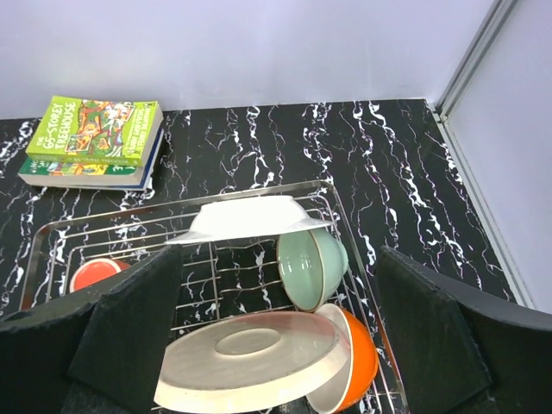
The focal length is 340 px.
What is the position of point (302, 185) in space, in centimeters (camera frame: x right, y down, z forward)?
(4.1, -4.6, 60.5)

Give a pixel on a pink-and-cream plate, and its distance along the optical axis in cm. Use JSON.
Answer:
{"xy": [250, 358], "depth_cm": 31.8}

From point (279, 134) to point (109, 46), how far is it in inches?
13.06

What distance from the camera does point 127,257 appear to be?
0.532 metres

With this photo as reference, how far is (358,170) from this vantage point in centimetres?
63.1

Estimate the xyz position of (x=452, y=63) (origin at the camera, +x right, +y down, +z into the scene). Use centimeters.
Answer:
(34.3, -29.2, 66.3)

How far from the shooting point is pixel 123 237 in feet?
1.803

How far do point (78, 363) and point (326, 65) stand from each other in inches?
26.06

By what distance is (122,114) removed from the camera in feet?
2.001

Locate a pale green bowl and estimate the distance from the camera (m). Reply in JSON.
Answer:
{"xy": [310, 267], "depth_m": 0.465}

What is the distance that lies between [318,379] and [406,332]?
0.194 meters

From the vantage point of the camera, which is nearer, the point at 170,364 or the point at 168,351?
the point at 170,364

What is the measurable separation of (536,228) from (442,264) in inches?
6.15

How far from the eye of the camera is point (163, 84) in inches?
25.48

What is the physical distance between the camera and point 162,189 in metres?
0.599

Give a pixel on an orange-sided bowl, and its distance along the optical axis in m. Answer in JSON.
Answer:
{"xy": [358, 362], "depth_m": 0.343}

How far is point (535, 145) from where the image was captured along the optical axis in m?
0.520

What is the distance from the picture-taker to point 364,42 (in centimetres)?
60.7

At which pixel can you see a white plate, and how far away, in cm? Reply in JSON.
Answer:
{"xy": [250, 217], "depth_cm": 36.4}

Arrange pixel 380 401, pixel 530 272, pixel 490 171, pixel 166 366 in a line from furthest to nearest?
pixel 490 171, pixel 530 272, pixel 380 401, pixel 166 366

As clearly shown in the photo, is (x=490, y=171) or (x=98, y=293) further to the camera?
(x=490, y=171)
